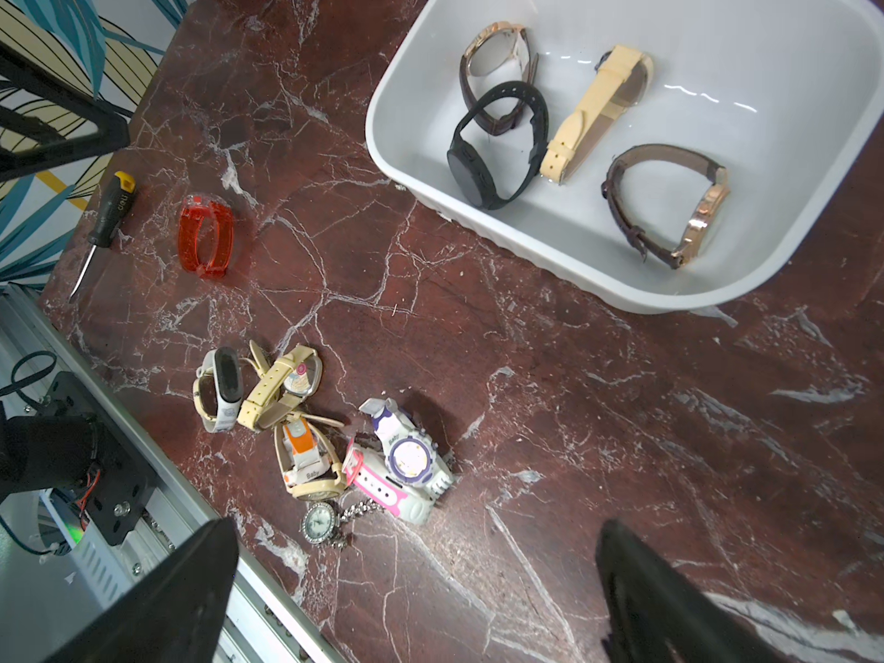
Say the move that gets the fingers lined up with the brown-strap watch located at (645, 153). Measure in inches. A rough figure will do.
6 in right and 3 in up
my fingertips and the cream watch located at (626, 67): how far apart in inches? A rough figure will do.
10 in
Looking down the gripper's axis, how far ahead of the tips is the black watch located at (468, 167) in inches? A rough figure will do.
8 in
Left or right: which way must the jaws travel to line up with the black watch located at (468, 167)?
Right
